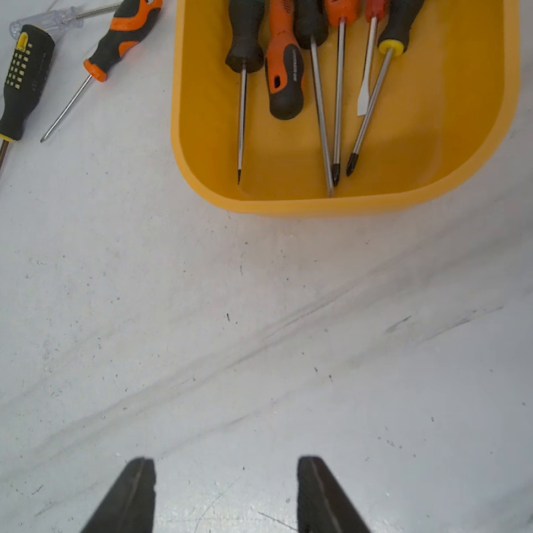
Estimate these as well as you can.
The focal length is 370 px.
Along the gripper's own up/down axis, how far is the black-and-yellow screwdriver at (x=35, y=47) from the gripper's pointing line? up: 10.4 cm
